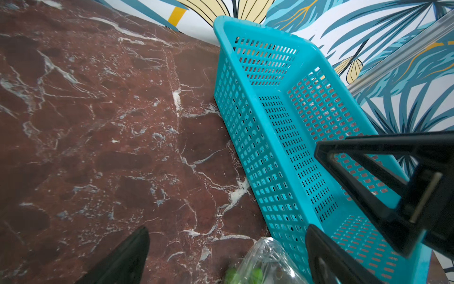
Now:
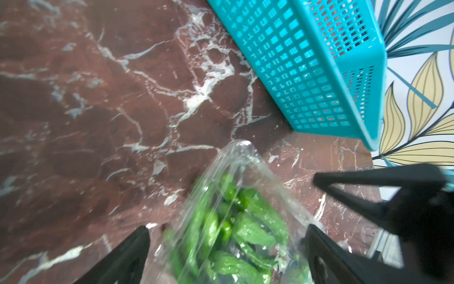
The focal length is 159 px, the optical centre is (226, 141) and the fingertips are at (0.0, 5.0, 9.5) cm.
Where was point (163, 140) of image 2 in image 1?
[210, 228]
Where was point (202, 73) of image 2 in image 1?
[243, 171]
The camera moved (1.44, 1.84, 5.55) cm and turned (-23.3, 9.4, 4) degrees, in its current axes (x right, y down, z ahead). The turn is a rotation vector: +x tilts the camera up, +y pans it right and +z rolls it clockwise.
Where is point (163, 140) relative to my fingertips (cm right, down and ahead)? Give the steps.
Same point in image 1: (210, 228)
Lens distortion: small
Without the rotation = (210, 228) rotated by (23.3, -9.4, -4) degrees = (190, 159)
Disparity in x = 190 - 163 = 27 px
Pixels from centre = 190 - 226 = -36 px
Depth = (focal length * move right - pixels from centre * move ahead) / disparity = (159 * 1.44 - (-36) * 5.55) / 27 = (228.96 - (-199.8)) / 27 = 428.76 / 27 = 15.9 cm
Right of the camera = (x - centre x) * depth / focal length = (163 - 226) * 15.9 / 159 = -6.3 cm
Down from the camera = (y - centre y) * depth / focal length = (140 - 141) * 15.9 / 159 = -0.1 cm
From the fingertips = (right, down, depth) - fingertips = (-6.3, -0.1, 15.9) - (0.0, 5.0, 9.5) = (-6.3, -5.1, 6.4) cm
Would the fingertips close on that exact spot? no
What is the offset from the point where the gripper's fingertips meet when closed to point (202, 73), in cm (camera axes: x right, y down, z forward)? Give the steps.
Same point in image 1: (243, 171)
Lens distortion: small, but non-square pixels can throw off triangulation
Depth ≈ 19.4 cm
Right of the camera ≈ -2.9 cm
Down from the camera ≈ -7.7 cm
From the fingertips = (right, down, depth) - fingertips = (-2.9, -7.7, 19.4) - (0.0, 5.0, 9.5) = (-2.9, -12.7, 9.9) cm
Would the fingertips close on that exact spot? no
